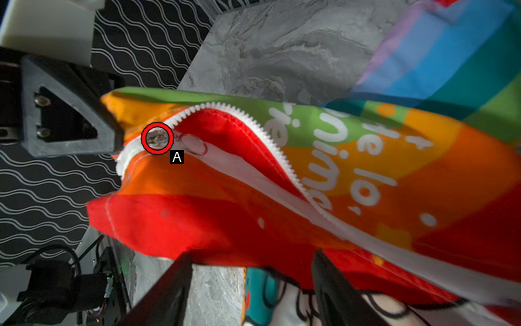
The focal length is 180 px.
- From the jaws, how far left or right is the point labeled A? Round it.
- left 0.06 m
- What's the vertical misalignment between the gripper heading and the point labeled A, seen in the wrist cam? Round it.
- up 0.05 m
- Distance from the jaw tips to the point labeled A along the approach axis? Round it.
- about 0.05 m
